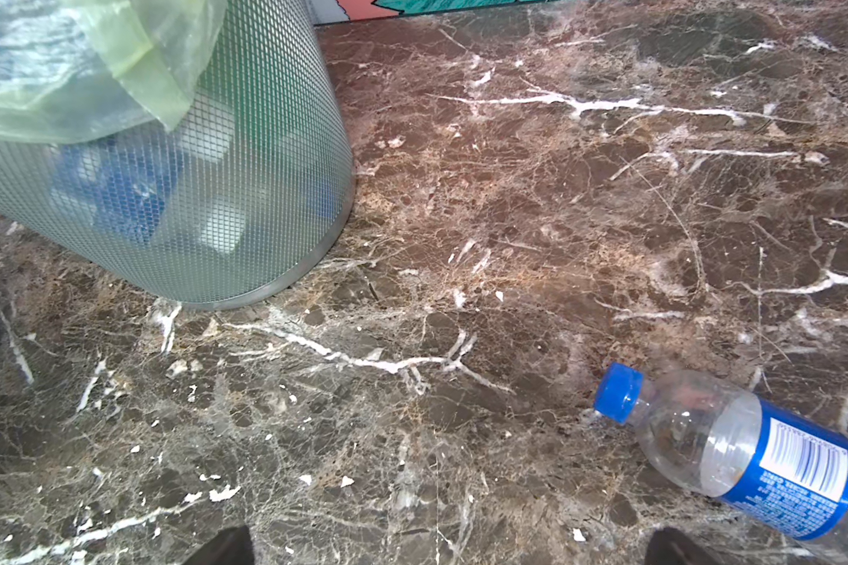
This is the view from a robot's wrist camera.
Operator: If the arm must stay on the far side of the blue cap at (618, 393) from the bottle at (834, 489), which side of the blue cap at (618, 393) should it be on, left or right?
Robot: left
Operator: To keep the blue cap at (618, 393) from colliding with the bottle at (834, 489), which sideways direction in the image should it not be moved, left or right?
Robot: right
